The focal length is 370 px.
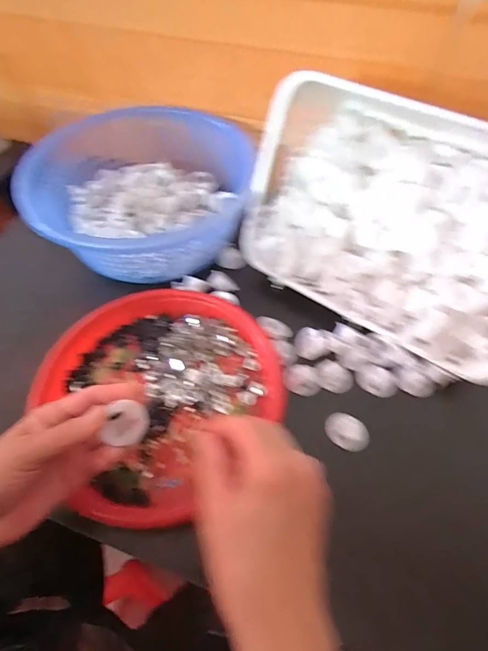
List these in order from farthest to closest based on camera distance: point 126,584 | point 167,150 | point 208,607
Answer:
point 126,584 → point 167,150 → point 208,607

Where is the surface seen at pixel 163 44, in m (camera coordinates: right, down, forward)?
(-0.101, -0.349, 0.457)

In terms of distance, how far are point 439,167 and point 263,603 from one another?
407 millimetres

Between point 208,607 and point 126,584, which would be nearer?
point 208,607

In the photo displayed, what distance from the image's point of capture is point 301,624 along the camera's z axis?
18.5 centimetres

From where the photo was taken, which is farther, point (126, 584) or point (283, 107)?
point (126, 584)

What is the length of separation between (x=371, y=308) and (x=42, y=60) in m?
0.586

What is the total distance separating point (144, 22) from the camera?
0.447 m

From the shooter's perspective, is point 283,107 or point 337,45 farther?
point 337,45

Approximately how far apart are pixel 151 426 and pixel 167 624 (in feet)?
0.953

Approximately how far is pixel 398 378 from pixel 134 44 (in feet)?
1.755

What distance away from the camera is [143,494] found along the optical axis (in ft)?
1.083

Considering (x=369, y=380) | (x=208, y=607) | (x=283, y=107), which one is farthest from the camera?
(x=208, y=607)

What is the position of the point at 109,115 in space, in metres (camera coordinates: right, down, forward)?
(-0.180, -0.282, 0.493)

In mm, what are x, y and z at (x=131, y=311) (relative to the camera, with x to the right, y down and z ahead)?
(-130, -17, 425)

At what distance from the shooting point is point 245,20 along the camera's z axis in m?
0.386

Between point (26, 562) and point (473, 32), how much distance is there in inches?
31.34

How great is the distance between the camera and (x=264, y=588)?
18.7 centimetres

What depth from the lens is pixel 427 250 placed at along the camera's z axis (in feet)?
1.244

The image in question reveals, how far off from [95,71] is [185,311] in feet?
1.336

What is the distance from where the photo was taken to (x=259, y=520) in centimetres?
19.6

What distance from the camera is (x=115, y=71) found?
540 mm

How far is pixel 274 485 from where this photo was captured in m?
0.203
